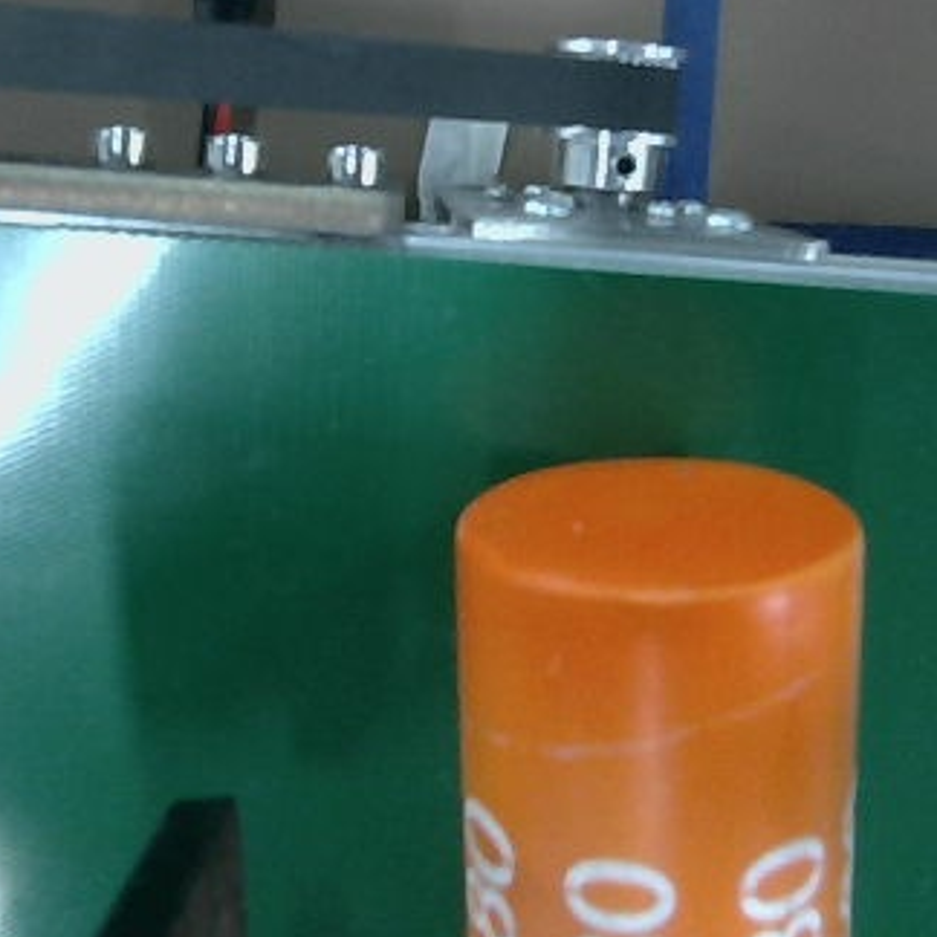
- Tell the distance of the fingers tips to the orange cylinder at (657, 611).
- About 1.7 inches
